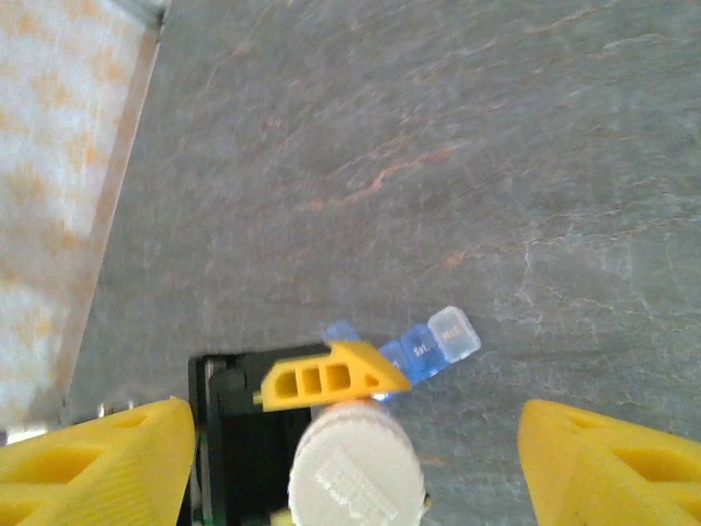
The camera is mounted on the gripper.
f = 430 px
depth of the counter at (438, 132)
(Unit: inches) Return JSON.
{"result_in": 15.8}

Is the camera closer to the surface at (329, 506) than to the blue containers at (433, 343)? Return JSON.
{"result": true}

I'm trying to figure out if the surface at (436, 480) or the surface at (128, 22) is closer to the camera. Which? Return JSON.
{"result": "surface at (436, 480)"}

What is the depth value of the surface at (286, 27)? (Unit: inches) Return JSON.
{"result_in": 20.9}

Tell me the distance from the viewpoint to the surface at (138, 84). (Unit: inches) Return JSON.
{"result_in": 28.6}

